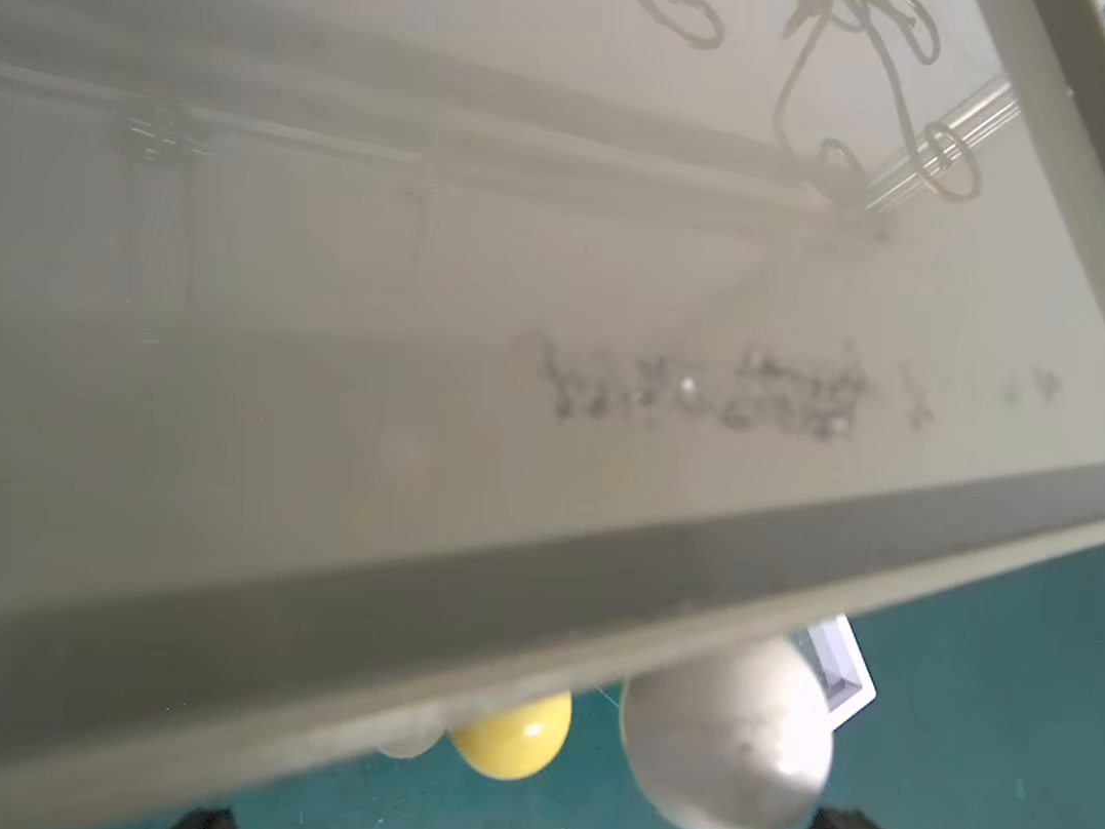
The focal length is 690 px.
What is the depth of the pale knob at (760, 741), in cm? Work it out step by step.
Real size ~ 2.8 cm
Edge pixels: (635, 779), (830, 721)
Size in pixels = sqrt((830 - 635)**2 + (779 - 721)**2) = 203 px
Depth = focal length * real size / size in pixels = 690 * 2.8 / 203 = 9.5 cm
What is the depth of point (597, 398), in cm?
6.5
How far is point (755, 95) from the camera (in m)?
0.091
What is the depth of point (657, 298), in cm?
7.2
